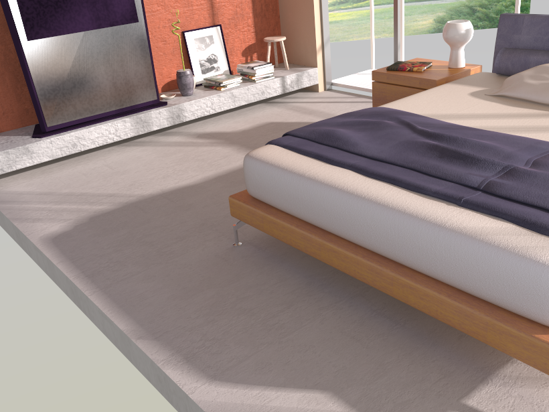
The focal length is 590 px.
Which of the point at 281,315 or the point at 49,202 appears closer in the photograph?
the point at 281,315

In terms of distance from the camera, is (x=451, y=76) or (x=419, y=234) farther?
(x=451, y=76)

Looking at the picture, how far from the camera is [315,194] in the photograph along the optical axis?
276 cm

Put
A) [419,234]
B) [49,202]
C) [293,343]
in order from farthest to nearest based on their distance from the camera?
[49,202] → [293,343] → [419,234]

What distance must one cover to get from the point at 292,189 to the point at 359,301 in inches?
24.3

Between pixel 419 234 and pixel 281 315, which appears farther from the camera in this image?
pixel 281 315

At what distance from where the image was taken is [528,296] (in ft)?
6.61

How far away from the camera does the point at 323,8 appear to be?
619 centimetres

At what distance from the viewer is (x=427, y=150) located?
2.84 metres

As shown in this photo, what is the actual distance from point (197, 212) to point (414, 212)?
1865 mm

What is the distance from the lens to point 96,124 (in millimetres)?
5081

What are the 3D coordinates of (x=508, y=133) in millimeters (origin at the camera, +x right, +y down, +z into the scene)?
(1214, -375, 3078)

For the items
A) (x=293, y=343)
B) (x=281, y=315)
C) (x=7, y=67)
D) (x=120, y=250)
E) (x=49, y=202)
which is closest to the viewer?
(x=293, y=343)

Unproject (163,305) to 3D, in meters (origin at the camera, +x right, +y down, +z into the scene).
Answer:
(-0.55, 0.49, 2.93)

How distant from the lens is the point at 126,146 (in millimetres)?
5337

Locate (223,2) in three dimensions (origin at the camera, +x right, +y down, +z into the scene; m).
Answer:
(-0.53, -2.10, 6.11)

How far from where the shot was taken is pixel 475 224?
221cm

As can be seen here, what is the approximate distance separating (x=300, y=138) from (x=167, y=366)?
143 centimetres

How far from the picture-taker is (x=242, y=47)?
6.42m

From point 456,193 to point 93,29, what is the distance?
12.0 feet

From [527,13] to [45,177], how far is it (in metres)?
22.0

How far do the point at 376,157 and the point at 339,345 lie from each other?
0.92m

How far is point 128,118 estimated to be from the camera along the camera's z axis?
5.19 metres
